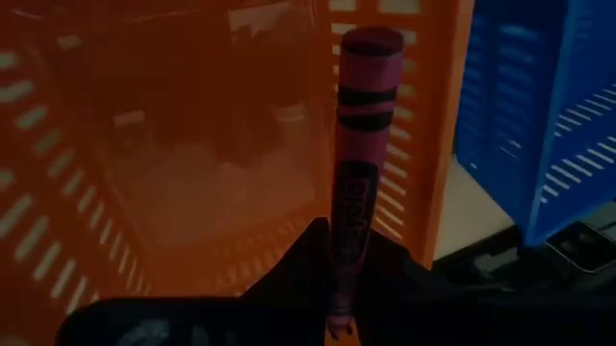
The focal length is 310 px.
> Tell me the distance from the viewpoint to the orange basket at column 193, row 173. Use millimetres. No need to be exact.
126
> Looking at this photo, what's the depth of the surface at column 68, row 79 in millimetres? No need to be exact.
93
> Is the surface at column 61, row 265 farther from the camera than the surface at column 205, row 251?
No.
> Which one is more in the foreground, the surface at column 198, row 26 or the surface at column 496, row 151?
surface at column 198, row 26
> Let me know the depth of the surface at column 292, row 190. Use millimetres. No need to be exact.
146
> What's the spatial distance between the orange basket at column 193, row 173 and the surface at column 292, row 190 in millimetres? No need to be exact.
44
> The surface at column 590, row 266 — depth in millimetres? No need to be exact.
209
